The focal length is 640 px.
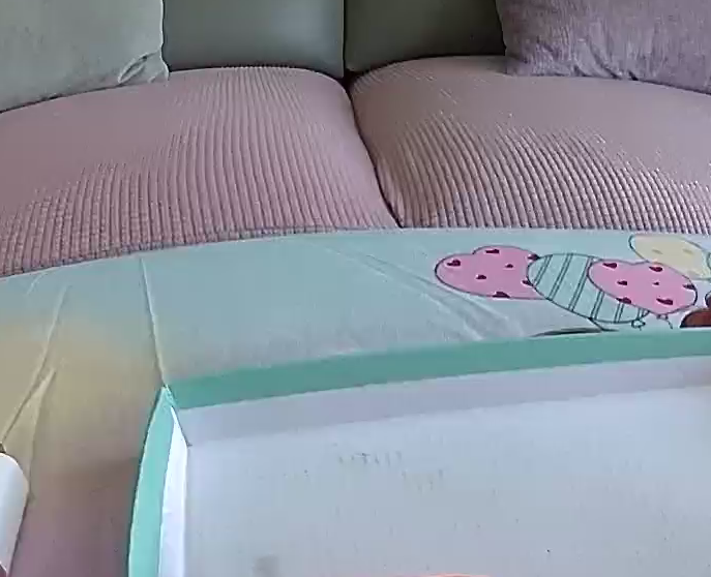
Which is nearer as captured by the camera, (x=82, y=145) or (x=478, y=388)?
(x=478, y=388)

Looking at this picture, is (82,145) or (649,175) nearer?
(649,175)

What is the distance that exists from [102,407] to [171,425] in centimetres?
5.5

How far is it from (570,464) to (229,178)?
0.349m

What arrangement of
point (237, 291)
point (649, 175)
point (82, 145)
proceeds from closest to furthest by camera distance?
point (237, 291)
point (649, 175)
point (82, 145)

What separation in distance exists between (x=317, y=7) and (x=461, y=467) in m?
0.831

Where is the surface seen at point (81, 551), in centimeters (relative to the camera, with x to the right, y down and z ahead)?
(-9.8, 8.5, 19.4)

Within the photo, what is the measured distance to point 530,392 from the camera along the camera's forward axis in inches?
9.41

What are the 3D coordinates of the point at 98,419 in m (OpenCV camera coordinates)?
(-0.108, 0.049, 0.247)

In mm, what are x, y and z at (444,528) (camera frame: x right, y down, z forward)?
(29, 78, 195)

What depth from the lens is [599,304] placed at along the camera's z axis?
0.304 meters

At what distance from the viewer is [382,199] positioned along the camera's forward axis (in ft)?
1.694

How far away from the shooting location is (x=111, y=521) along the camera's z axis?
20.5cm

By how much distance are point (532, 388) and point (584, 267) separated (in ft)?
0.426

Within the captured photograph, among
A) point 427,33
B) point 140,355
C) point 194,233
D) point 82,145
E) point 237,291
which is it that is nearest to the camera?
point 140,355

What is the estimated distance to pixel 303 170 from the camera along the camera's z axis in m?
0.498

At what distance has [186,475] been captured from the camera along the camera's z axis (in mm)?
216

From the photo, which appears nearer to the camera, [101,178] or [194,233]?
[194,233]

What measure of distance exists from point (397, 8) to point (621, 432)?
0.798m

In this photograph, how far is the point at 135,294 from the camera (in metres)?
0.327

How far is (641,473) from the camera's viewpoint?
0.211 meters

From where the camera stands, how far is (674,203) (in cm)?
45.8

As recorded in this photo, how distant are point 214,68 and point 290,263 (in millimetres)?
583
